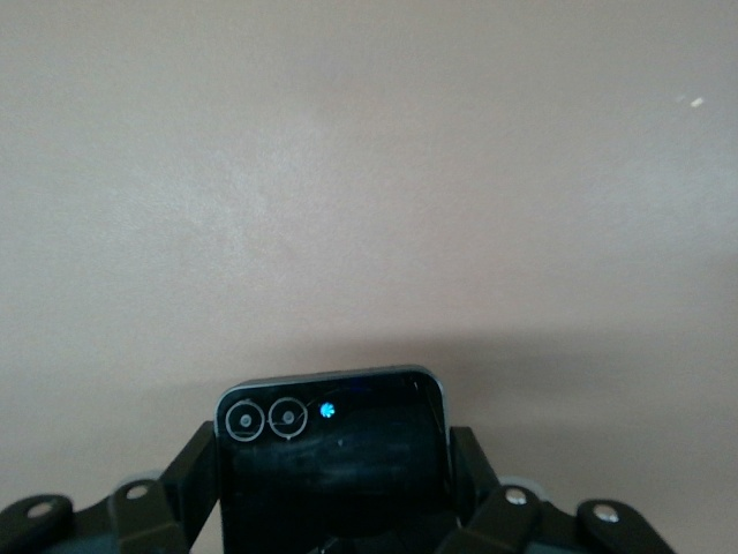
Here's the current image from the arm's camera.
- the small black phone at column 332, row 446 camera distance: 143 mm
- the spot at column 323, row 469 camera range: 143 mm
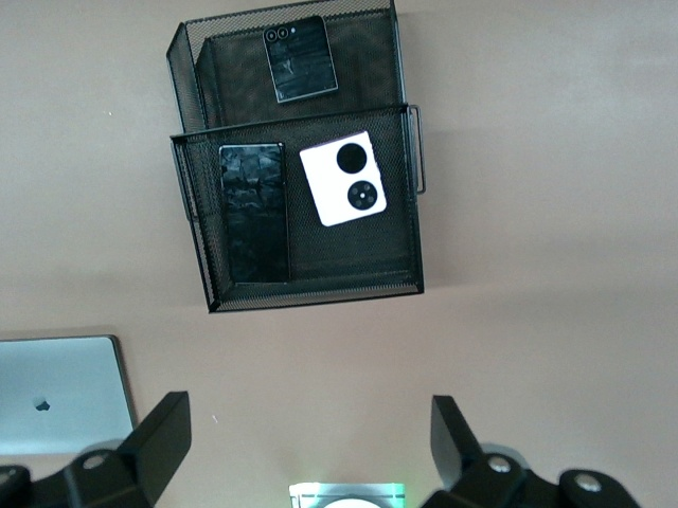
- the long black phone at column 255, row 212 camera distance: 452 mm
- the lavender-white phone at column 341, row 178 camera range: 428 mm
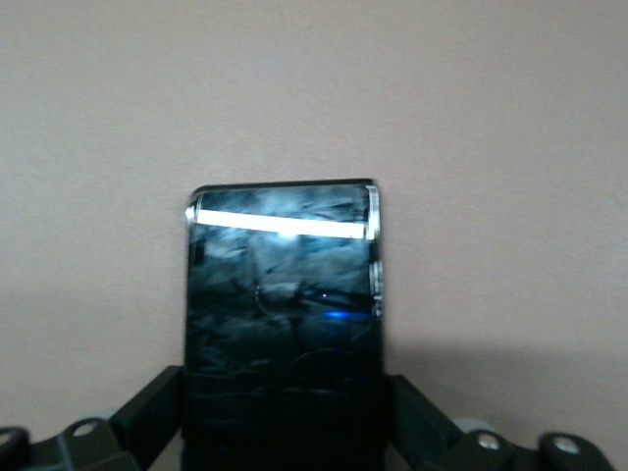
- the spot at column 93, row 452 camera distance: 96 mm
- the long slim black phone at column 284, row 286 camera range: 135 mm
